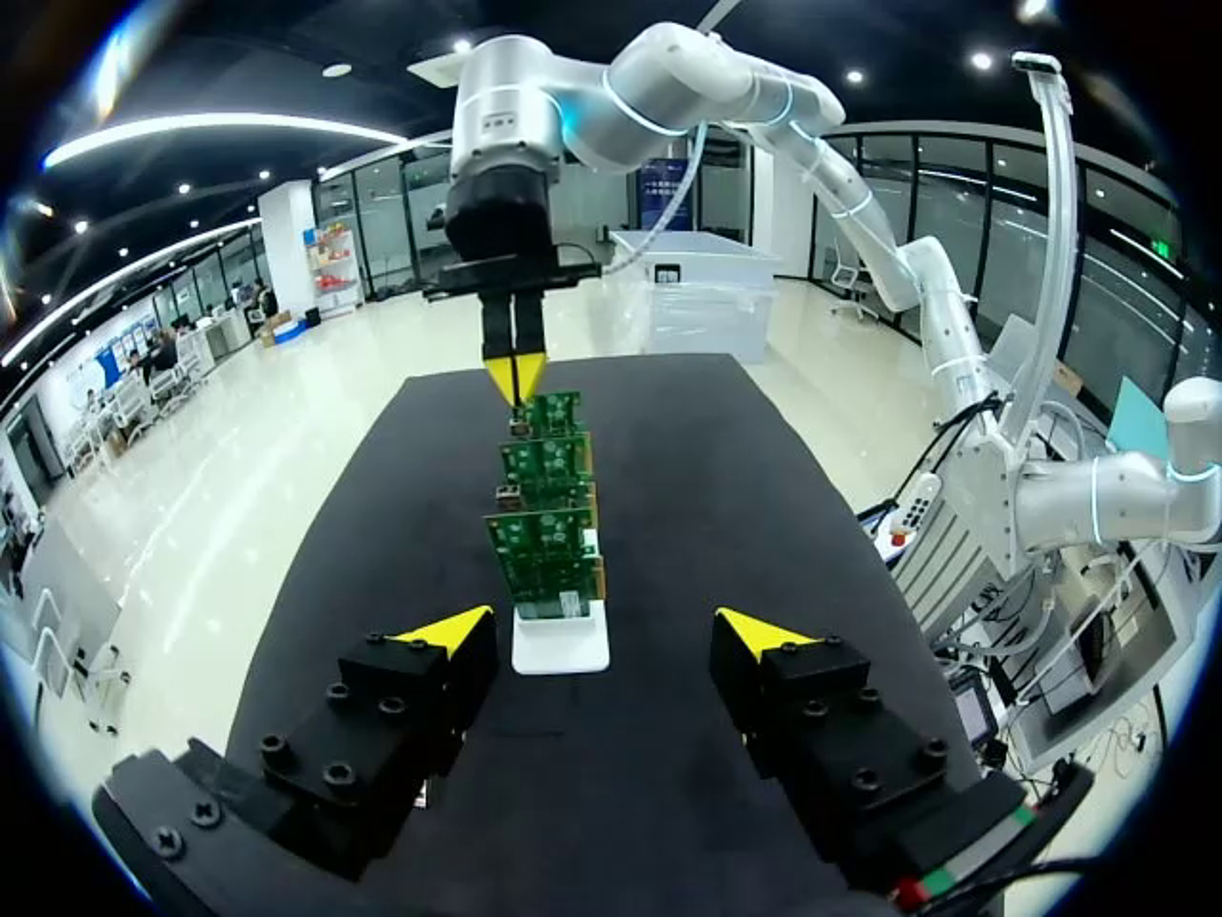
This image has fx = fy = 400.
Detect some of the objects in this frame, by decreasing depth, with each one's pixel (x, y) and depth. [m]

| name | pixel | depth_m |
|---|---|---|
| blue banner | [659, 180] | 4.008 |
| white display shelf | [333, 253] | 3.923 |
| office chair | [850, 276] | 3.839 |

